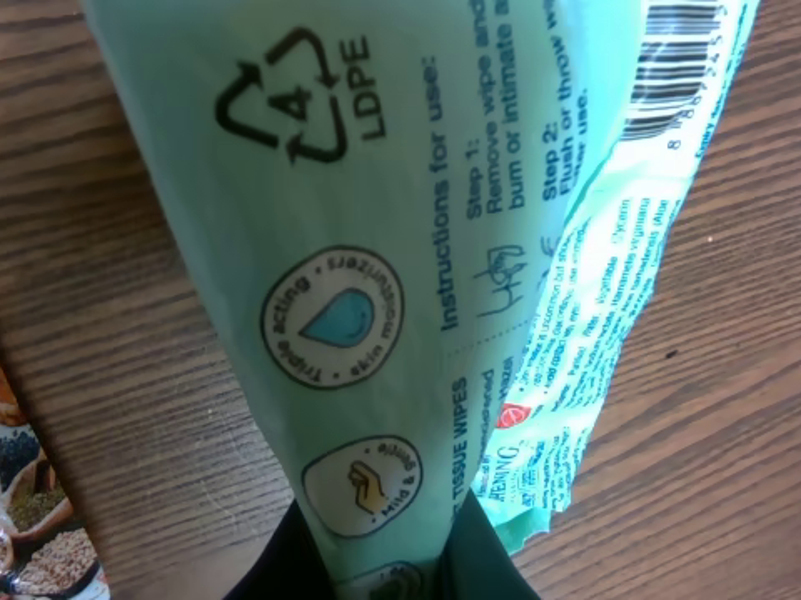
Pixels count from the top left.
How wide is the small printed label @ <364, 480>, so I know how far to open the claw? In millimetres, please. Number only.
14
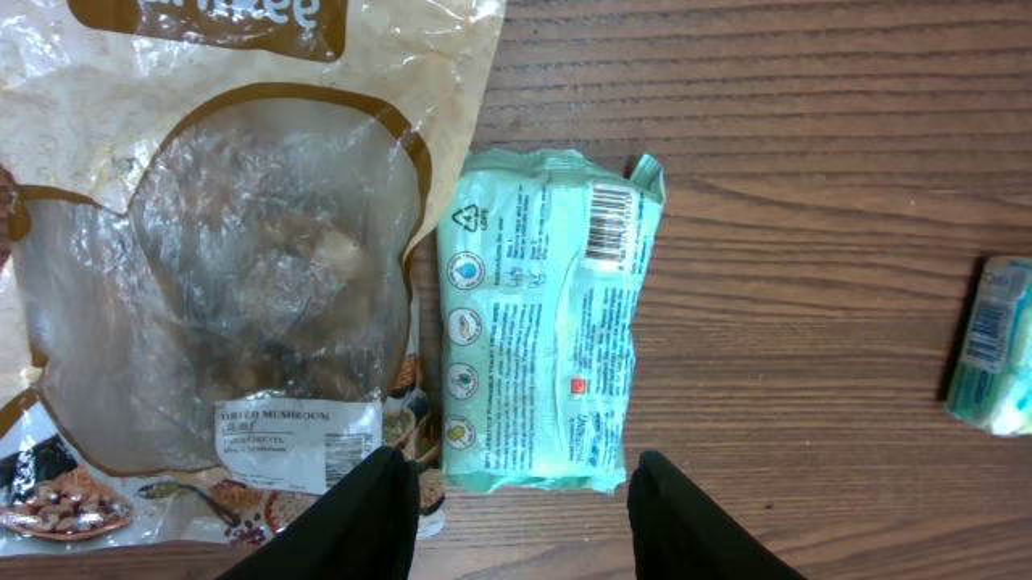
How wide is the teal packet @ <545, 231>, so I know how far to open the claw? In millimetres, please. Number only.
64
